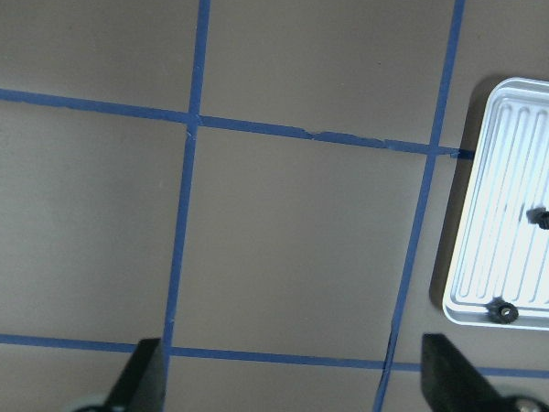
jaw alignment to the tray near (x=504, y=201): right: 25 cm; up: 2 cm
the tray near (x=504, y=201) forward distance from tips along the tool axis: 29 cm
